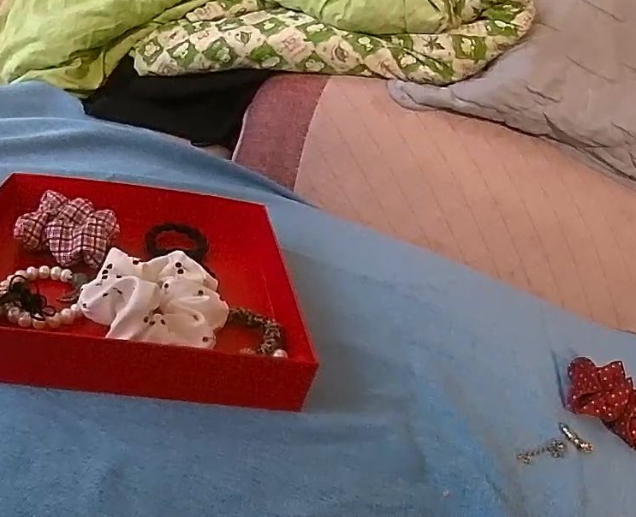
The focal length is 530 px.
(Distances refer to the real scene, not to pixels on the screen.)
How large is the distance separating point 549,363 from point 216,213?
0.333 meters

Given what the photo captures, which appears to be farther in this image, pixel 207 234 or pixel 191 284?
pixel 207 234

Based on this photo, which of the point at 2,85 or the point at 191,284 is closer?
the point at 191,284

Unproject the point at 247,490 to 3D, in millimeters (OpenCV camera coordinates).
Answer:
(-33, 107, 227)

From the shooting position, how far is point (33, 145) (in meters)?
0.544

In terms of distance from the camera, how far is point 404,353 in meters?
0.386

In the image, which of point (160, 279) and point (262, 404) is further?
point (160, 279)

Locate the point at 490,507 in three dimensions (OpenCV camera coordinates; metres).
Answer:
(0.099, 0.133, 0.258)

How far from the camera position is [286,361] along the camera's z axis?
0.900ft

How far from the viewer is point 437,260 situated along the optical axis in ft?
1.958

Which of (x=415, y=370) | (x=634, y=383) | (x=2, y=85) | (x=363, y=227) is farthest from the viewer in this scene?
(x=2, y=85)

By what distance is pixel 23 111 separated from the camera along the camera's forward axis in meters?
0.639

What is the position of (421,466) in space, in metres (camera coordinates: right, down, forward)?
(0.060, 0.115, 0.277)

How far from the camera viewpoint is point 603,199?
2.092 feet

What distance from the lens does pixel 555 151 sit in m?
0.653

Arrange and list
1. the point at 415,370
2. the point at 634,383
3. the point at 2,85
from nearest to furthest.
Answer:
1. the point at 415,370
2. the point at 634,383
3. the point at 2,85

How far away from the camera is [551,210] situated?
639mm

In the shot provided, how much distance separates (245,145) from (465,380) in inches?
18.98

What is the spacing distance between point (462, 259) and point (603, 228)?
0.667 feet

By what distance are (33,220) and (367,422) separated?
27.3cm

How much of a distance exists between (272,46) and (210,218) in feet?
1.056

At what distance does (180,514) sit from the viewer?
20.2 centimetres

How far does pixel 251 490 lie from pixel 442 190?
50.8 cm
